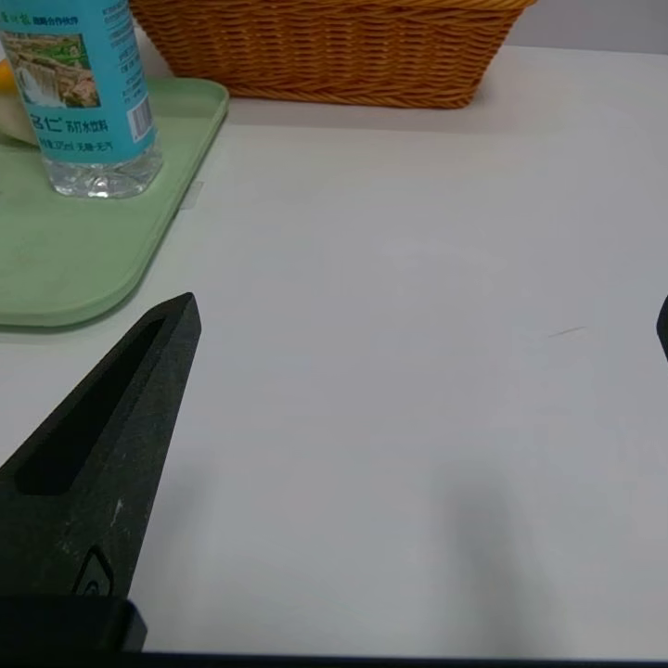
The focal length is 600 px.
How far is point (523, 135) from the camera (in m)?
0.427
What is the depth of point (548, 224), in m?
0.339
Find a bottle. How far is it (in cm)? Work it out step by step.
Position in the image: (67, 38)
Opposite edges: (24, 105), (144, 79)
Apparent span = √((144 - 24)² + (105 - 79)²) = 123 px
Actual span ≈ 6.0 cm
Distance = focal length · actual span / apparent span = 600 · 6.0 / 123 = 29.3 cm
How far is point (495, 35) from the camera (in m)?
0.399
